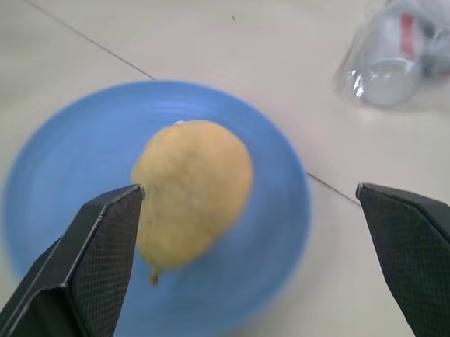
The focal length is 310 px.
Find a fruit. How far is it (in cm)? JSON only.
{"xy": [192, 188], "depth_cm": 16.7}
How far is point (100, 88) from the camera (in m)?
0.27
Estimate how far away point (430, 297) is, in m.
0.07
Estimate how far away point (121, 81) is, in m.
0.28
